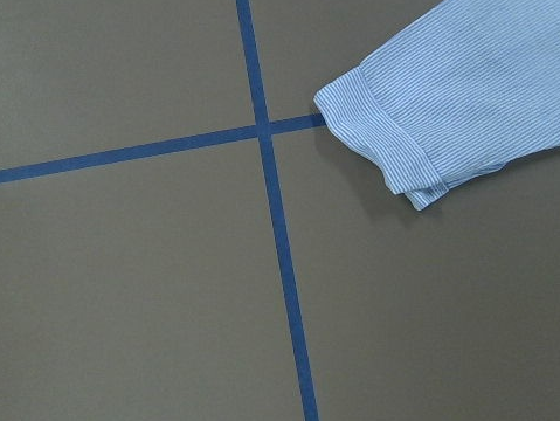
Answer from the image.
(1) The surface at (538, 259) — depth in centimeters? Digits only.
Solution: 39.5
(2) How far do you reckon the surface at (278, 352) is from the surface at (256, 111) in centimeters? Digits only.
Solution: 18.2
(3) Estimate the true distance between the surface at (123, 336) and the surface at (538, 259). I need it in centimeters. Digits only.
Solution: 31.2
